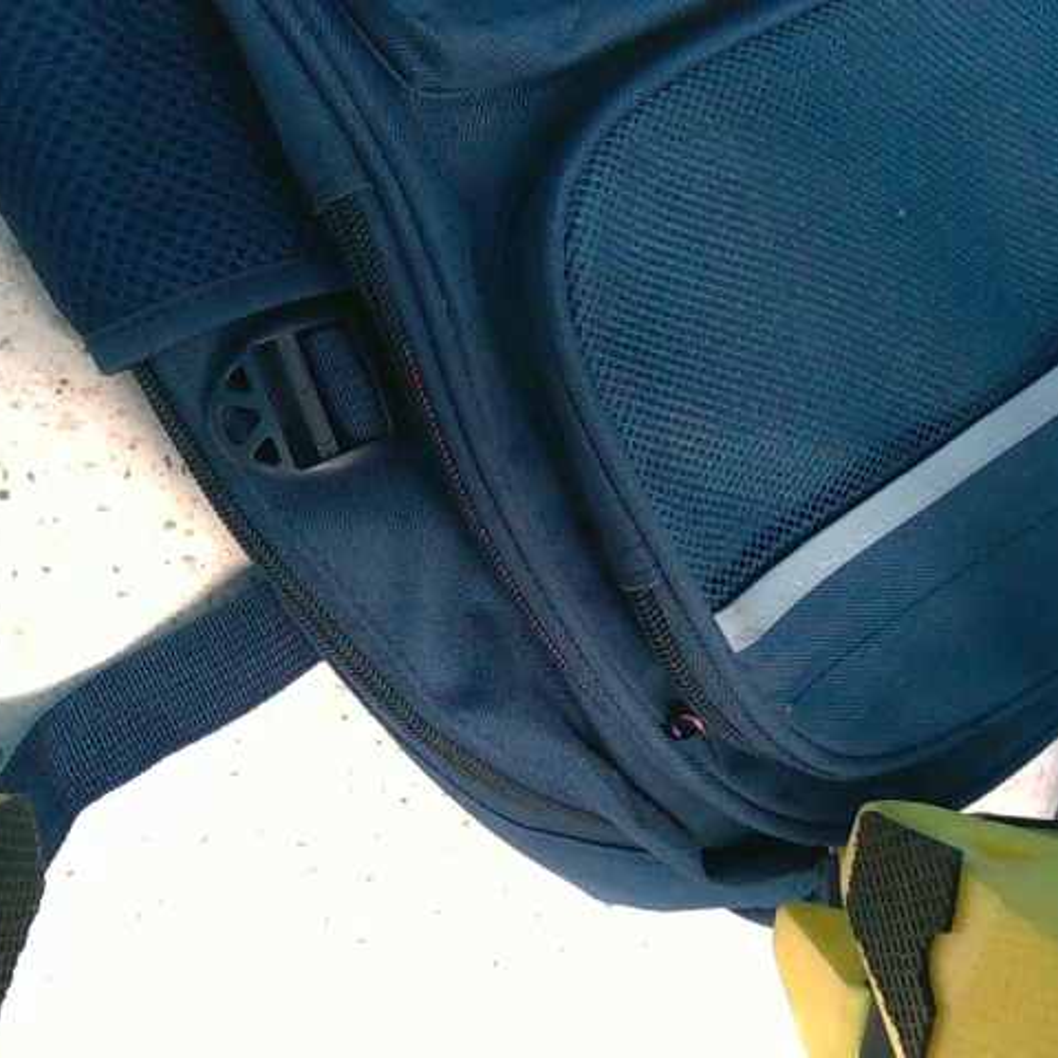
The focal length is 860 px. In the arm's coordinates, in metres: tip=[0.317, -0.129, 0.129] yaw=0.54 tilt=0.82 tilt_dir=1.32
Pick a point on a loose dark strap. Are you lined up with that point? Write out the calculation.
Loose dark strap: at (159, 695)
Spot straight below the gripper: (116, 714)
Gap right in the picture ~ 0.009 m
Gap up in the picture ~ 0.004 m
Picture right, in the arm's axes = (cos(yaw), sin(yaw)) = (cos(0.54), sin(0.54)) = (0.858, 0.514)
Picture up, in the arm's axes = (-sin(yaw), cos(yaw)) = (-0.514, 0.858)
Move = gap right * picture right + gap up * picture up = 0.009 * (0.858, 0.514) + 0.004 * (-0.514, 0.858) = (0.006, 0.008) m
Target = tip + move = (0.317, -0.129) + (0.006, 0.008) = (0.323, -0.121) m
Length of the move = sqrt(0.006**2 + 0.008**2) = 0.010 m
Lined up (within 0.02 m)? 0.010 < 0.02, so yes
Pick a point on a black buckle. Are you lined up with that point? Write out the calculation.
Black buckle: at (287, 404)
Spot straight below the gripper: (116, 714)
Gap right in the picture ~ 0.014 m
Gap up in the picture ~ 0.060 m
Picture right, in the arm's axes = (cos(yaw), sin(yaw)) = (cos(0.54), sin(0.54)) = (0.858, 0.514)
Picture up, in the arm's axes = (-sin(yaw), cos(yaw)) = (-0.514, 0.858)
Move = gap right * picture right + gap up * picture up = 0.014 * (0.858, 0.514) + 0.060 * (-0.514, 0.858) = (-0.019, 0.059) m
Target = tip + move = (0.317, -0.129) + (-0.019, 0.059) = (0.298, -0.070) m
Length of the move = sqrt((-0.019)**2 + 0.059**2) = 0.062 m
Lined up (within 0.02 m)? 0.062 >= 0.02, so no
